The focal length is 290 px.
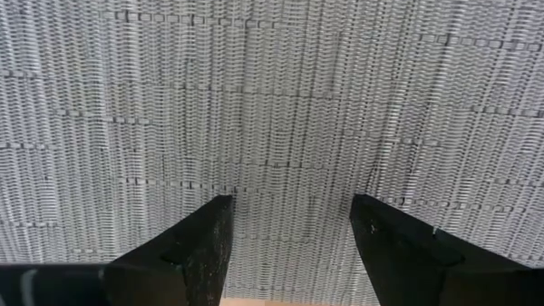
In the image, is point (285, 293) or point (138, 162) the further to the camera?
point (285, 293)

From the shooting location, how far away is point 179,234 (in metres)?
0.072

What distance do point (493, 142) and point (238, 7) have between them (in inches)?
3.64

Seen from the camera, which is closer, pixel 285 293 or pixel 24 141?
pixel 24 141

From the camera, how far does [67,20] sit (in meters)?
0.086

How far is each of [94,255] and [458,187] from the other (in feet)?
0.440

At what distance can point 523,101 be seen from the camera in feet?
0.307

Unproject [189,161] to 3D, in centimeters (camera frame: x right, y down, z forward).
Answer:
(-2.8, 0.3, 10.1)

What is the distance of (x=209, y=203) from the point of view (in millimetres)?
94

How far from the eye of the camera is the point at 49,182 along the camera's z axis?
9.9cm

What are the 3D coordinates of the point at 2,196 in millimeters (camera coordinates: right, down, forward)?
(-95, 15, 102)

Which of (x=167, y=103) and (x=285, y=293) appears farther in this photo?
(x=285, y=293)

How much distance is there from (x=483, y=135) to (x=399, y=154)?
0.028m

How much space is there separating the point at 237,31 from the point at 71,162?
0.069m

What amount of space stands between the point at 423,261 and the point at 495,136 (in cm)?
5.8

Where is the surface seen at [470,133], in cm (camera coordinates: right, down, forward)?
(6.5, -0.7, 9.7)

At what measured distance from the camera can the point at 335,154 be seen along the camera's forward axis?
100 millimetres

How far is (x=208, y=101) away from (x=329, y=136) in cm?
4.1

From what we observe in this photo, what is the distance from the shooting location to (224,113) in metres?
0.095

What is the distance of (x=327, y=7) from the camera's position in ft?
0.278

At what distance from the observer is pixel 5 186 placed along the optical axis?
0.332ft
